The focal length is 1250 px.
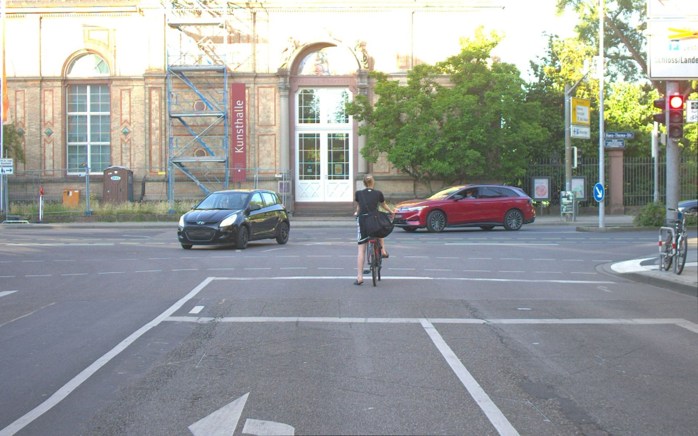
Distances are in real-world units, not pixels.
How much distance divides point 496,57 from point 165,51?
49.8 ft

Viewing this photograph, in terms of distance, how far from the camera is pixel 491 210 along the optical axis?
4036cm

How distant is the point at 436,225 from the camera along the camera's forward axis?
3982cm

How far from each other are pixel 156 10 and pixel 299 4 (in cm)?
654

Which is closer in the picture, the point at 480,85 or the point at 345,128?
the point at 480,85

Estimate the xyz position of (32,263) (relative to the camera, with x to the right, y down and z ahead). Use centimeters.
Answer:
(-672, 106, 2666)

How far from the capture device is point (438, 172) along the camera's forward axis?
54030 millimetres

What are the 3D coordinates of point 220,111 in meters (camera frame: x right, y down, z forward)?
(-5.56, -4.46, 54.73)

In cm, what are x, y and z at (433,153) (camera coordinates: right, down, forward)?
(363, -252, 5214)

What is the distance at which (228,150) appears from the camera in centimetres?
5697

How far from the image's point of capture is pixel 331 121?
188 ft

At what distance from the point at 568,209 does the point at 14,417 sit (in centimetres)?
5036

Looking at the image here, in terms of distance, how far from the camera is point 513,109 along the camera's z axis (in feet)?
170

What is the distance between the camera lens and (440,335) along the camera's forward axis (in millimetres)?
13159

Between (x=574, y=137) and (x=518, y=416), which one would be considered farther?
(x=574, y=137)

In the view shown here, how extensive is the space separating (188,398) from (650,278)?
1408 centimetres

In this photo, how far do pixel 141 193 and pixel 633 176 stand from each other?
73.9ft

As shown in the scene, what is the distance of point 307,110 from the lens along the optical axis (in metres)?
57.2

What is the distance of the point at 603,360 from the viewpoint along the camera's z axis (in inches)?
446

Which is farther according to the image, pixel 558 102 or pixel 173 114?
pixel 558 102

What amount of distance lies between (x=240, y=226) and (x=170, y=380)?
68.2 feet

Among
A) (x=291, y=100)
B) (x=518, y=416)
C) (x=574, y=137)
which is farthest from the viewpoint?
(x=574, y=137)

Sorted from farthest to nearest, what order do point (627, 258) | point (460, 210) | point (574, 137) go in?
point (574, 137)
point (460, 210)
point (627, 258)
